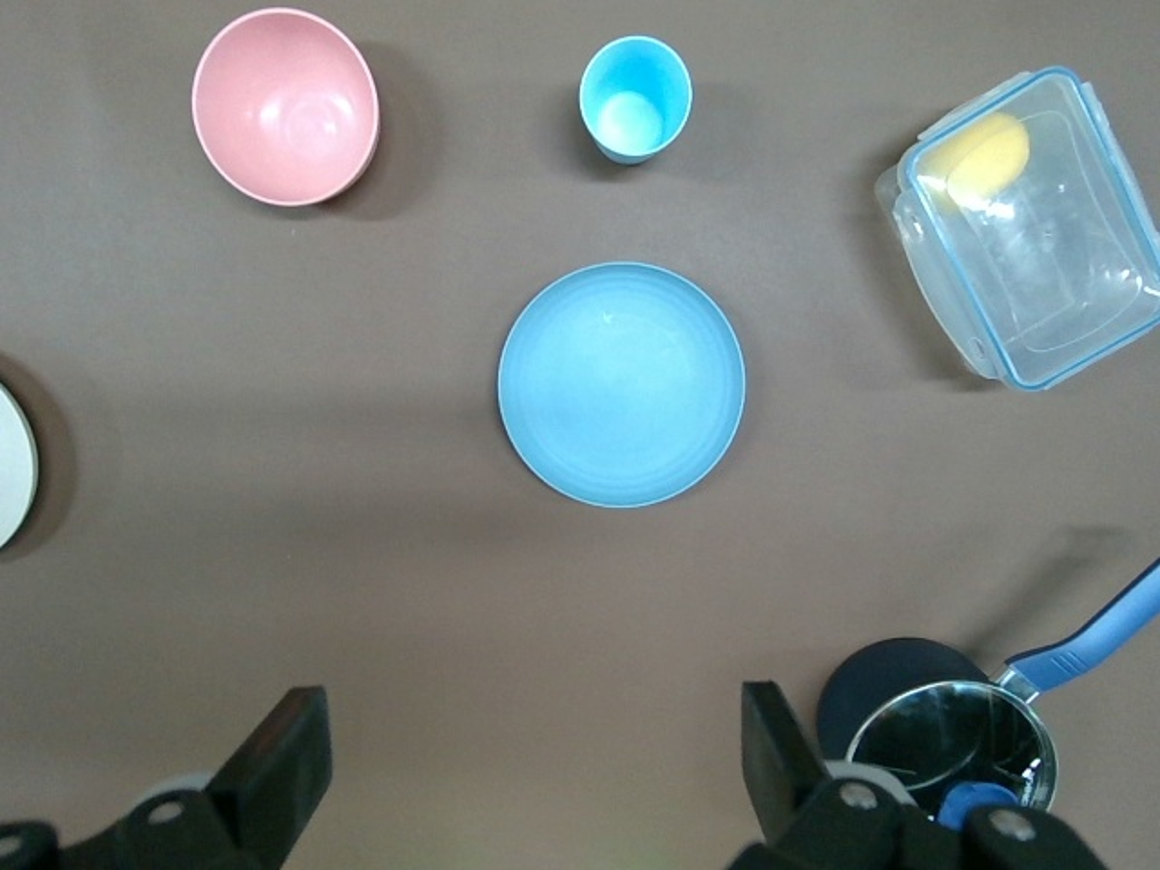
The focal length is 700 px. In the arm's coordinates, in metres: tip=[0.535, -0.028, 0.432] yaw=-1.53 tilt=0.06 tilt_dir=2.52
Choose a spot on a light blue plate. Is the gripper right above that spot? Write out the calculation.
Light blue plate: pixel (622, 383)
Spot straight below the gripper: (585, 425)
Offset right in the image ≈ 0.031 m
Offset up in the image ≈ 0.035 m
Image right, in the arm's axes = (cos(yaw), sin(yaw)) = (cos(-1.53), sin(-1.53)) = (0.041, -0.999)
Image up, in the arm's axes = (-sin(yaw), cos(yaw)) = (0.999, 0.041)
Move = offset right × image right + offset up × image up = 0.031 × (0.041, -0.999) + 0.035 × (0.999, 0.041) = (0.036, -0.030) m
New position = tip + move = (0.535, -0.028) + (0.036, -0.030) = (0.571, -0.058) m
Distance to move = √(0.036² + (-0.030)²) = 0.047 m
Lined up (within 0.02 m)? 0.047 ≥ 0.02, so no
